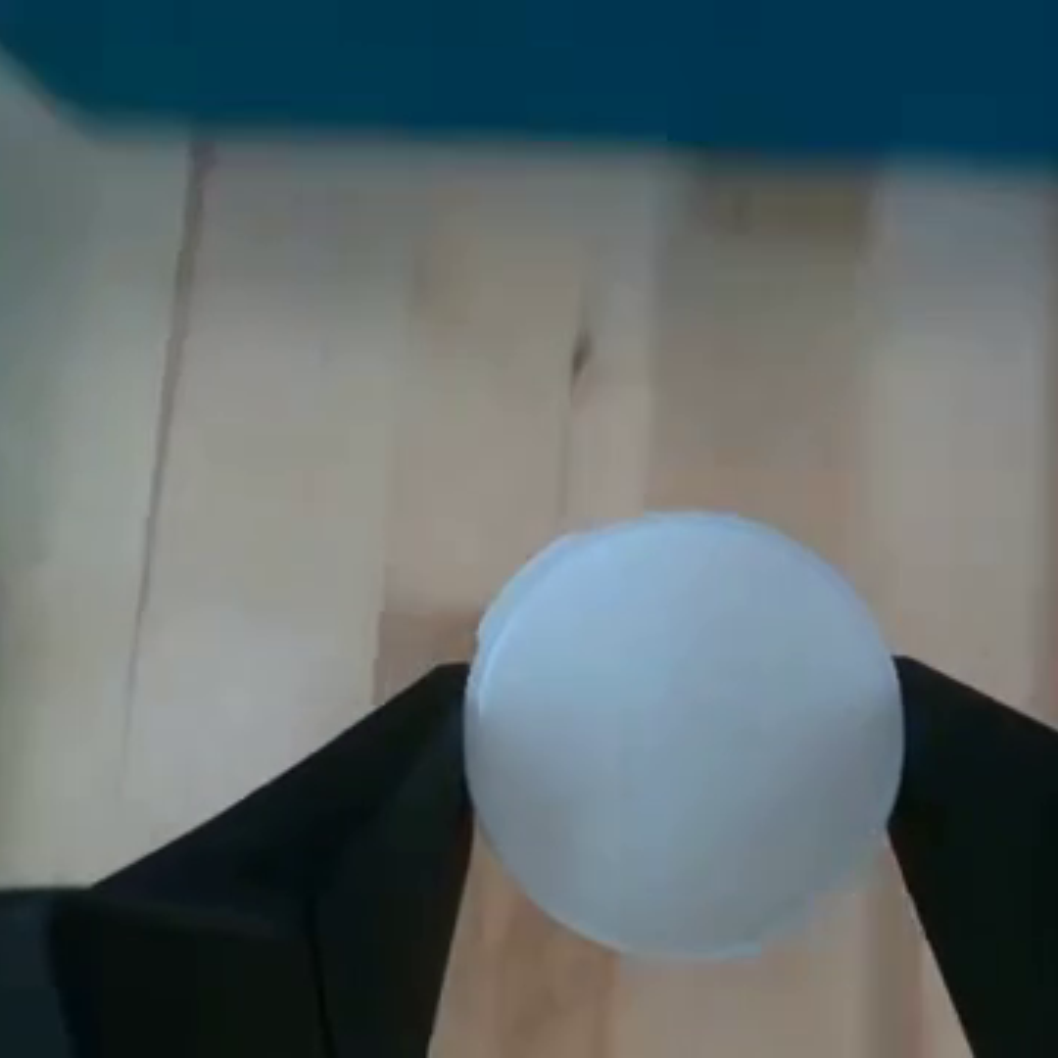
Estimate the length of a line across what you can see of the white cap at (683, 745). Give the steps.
Actual size: about 4.4 cm
Edge pixels: (683, 515), (683, 956)
Size in the image = 956 - 515 = 441 px
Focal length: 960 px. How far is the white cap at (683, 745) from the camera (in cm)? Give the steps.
Depth = focal length * actual size / size in the image = 960 * 4.4 / 441 = 9.6 cm
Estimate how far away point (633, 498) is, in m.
0.178
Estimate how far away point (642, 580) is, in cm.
9.7
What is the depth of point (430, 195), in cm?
18.5
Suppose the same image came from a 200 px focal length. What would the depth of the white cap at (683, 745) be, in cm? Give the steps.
Depth = focal length * actual size / size in the image = 200 * 4.4 / 441 = 2.0 cm
